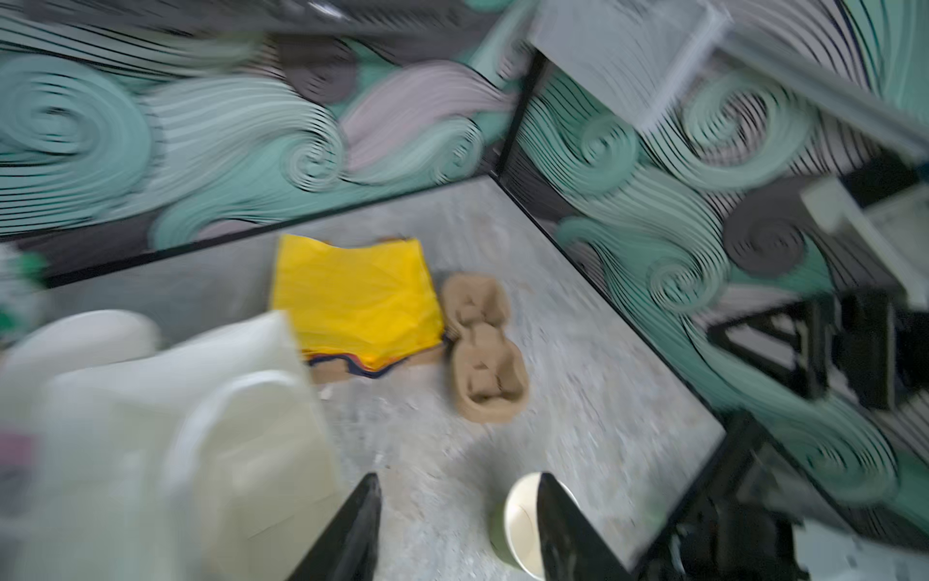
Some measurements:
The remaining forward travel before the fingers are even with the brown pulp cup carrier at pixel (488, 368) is 326 mm.
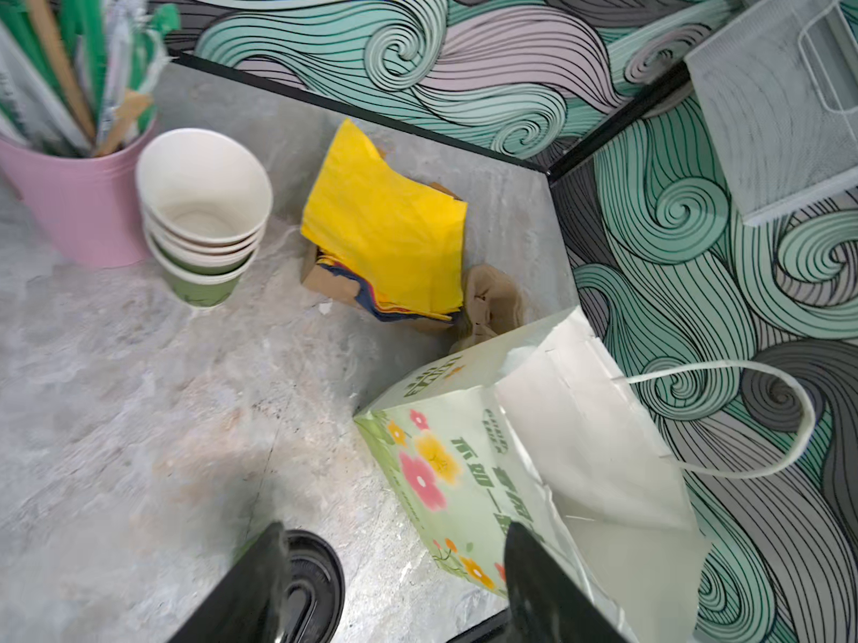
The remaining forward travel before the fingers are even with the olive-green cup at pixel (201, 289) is 250 mm.
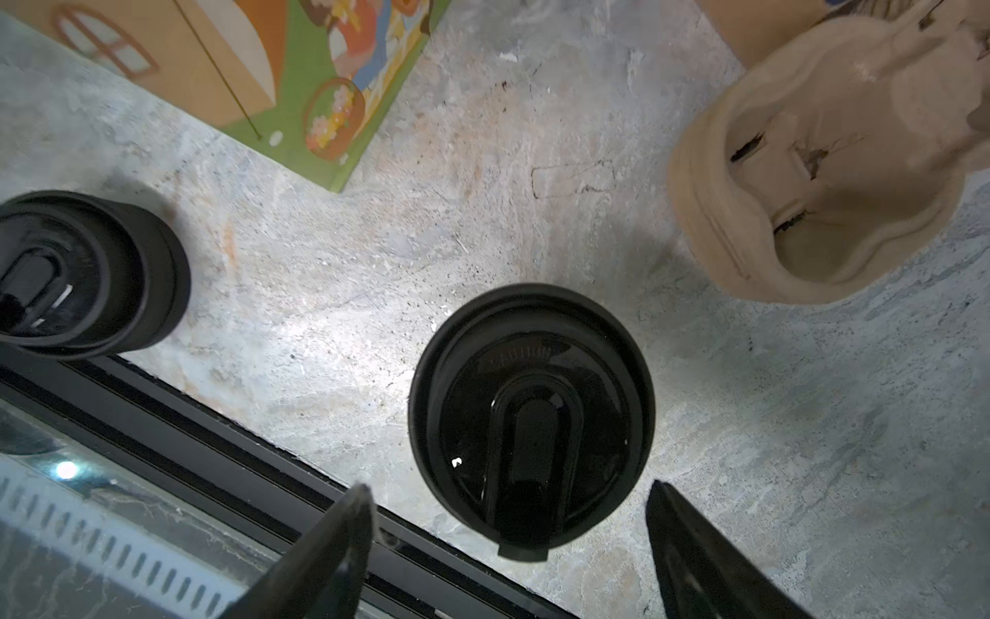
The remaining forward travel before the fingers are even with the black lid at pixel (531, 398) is 27 mm.
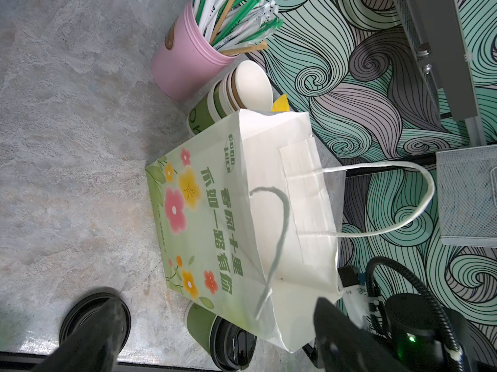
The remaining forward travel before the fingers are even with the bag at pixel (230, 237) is 114 mm.
